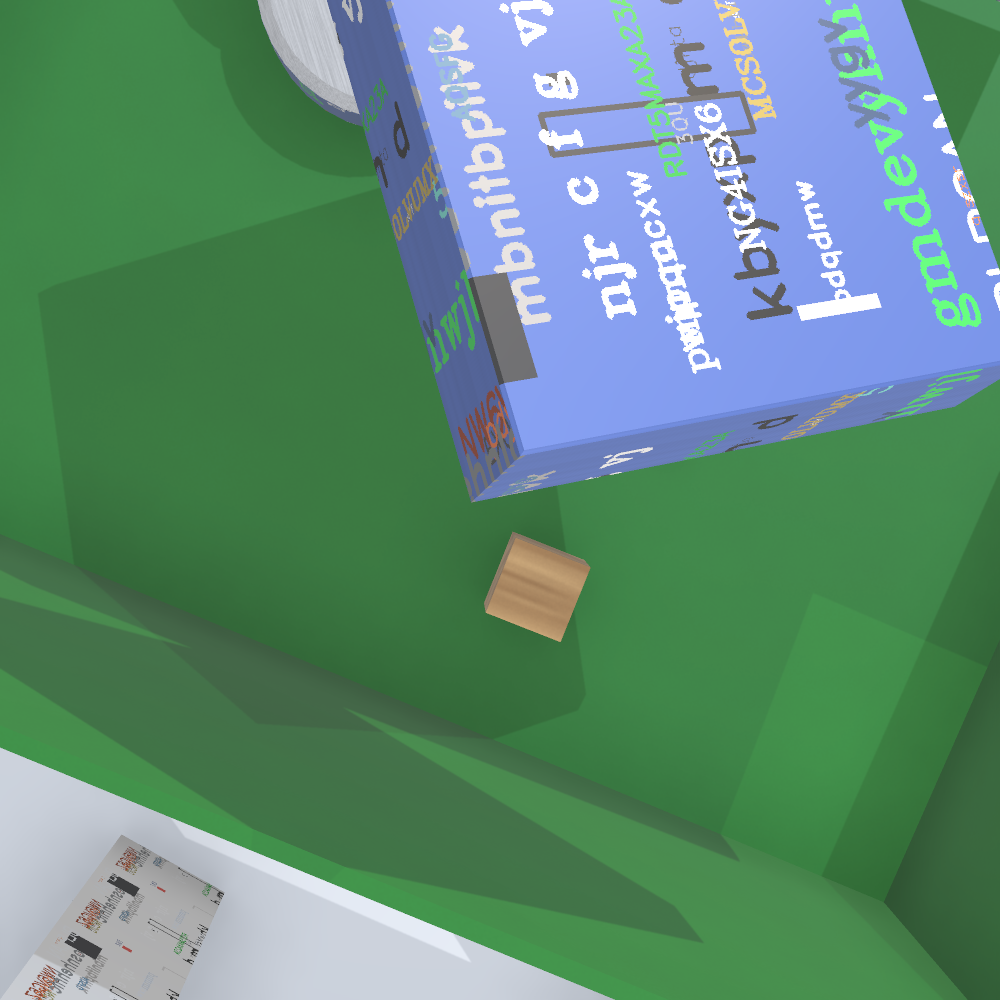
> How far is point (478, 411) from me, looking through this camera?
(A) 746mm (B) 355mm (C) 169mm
B
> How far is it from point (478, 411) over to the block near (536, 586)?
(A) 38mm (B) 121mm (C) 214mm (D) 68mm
C
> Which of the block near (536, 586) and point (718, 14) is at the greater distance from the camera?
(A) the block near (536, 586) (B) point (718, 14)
A
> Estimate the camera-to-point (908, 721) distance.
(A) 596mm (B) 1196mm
A
